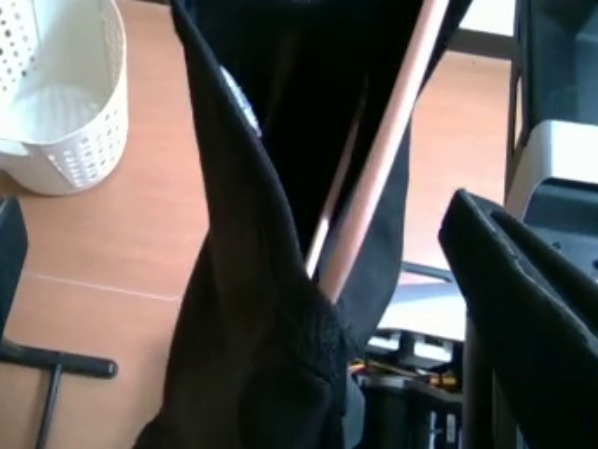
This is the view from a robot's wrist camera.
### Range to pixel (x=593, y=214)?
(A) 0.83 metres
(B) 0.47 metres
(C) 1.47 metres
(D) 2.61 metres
B

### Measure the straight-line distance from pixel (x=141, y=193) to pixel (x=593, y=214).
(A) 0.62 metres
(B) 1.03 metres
B

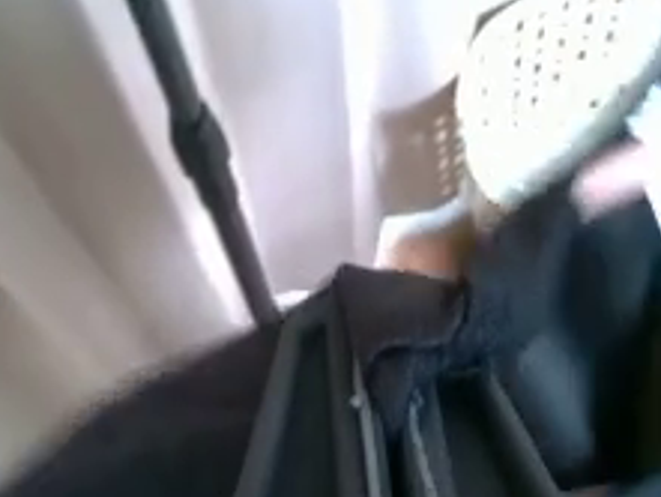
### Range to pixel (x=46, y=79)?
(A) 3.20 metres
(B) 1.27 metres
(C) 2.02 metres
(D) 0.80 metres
D

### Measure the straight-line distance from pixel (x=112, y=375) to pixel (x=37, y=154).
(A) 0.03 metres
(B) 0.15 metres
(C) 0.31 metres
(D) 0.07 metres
C

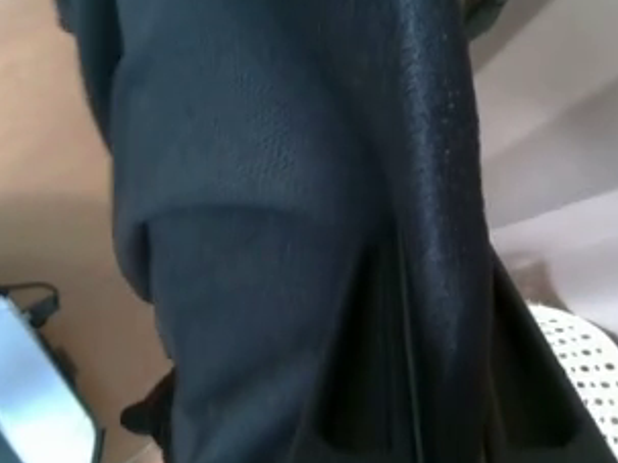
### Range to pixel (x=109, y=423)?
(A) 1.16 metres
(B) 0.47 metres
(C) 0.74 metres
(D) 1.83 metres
A

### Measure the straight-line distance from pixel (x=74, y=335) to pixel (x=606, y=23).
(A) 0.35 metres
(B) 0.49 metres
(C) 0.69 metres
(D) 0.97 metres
D

